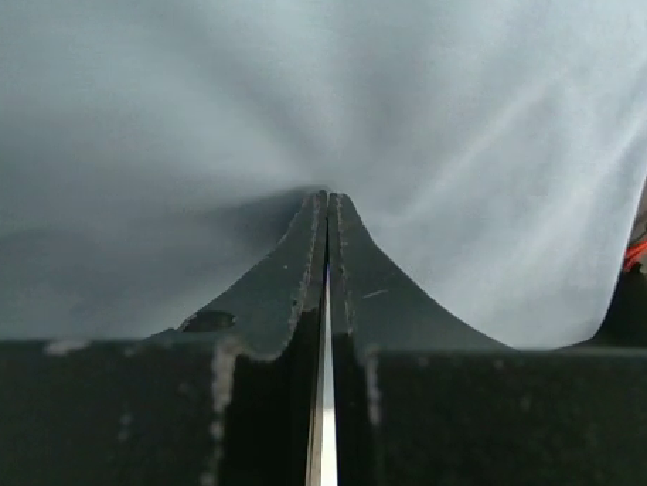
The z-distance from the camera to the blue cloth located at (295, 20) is 15.7 cm.
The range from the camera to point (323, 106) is 16.8 cm.
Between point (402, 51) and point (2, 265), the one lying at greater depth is point (402, 51).
